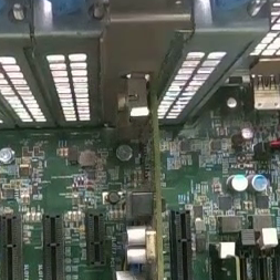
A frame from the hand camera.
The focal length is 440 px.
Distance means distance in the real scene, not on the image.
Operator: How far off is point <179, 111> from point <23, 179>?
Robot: Just about 83 mm.
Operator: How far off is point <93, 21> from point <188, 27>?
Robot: Just about 25 mm.
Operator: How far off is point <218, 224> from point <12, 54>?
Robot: Just about 136 mm.
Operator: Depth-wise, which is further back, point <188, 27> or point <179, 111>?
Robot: The more distant is point <179, 111>.
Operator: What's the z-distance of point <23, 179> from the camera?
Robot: I'd estimate 212 mm.
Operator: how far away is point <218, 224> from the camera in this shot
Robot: 217 mm from the camera.
